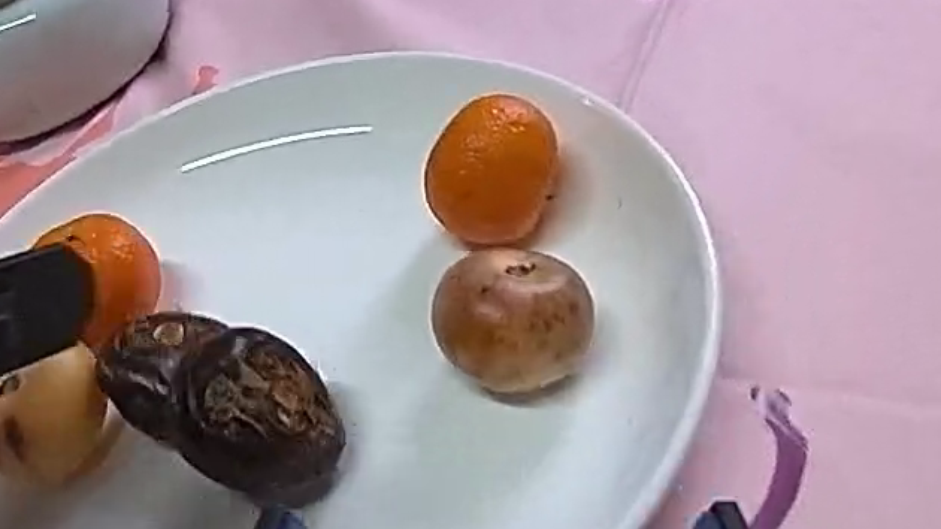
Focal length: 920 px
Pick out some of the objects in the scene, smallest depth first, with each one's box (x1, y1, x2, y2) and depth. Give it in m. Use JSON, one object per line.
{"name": "dark dried mushroom", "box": [175, 327, 347, 507], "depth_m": 0.221}
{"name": "brown round mushroom", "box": [432, 248, 594, 396], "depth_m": 0.224}
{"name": "dark dried mushroom", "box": [97, 311, 226, 445], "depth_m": 0.234}

